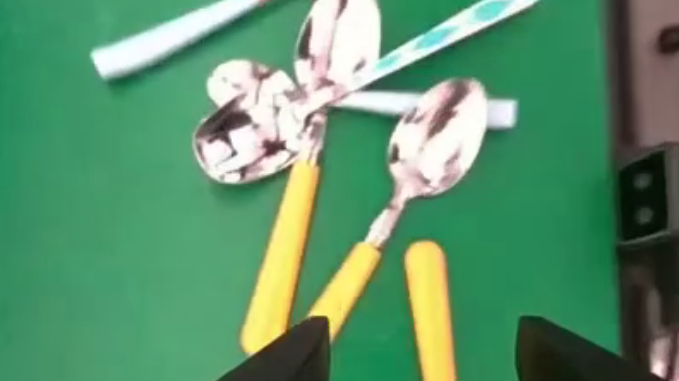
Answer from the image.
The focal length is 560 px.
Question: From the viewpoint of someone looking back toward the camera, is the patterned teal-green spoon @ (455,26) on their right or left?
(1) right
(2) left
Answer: 2

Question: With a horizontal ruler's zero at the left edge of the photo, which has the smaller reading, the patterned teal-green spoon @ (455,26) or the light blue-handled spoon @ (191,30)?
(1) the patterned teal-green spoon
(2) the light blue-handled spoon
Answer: 2

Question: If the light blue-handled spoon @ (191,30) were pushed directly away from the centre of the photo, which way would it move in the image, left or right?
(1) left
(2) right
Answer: 1

